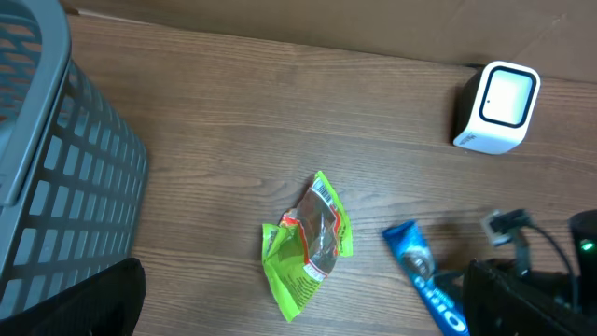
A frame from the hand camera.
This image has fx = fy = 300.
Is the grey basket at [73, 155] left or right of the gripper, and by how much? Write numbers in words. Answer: left twenty-one centimetres
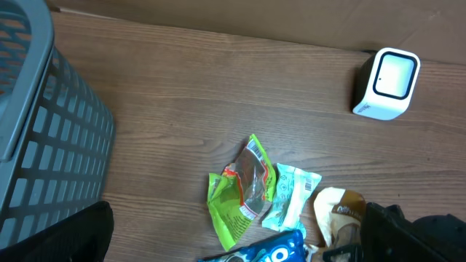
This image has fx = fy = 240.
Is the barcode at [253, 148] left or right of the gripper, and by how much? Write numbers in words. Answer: right three centimetres
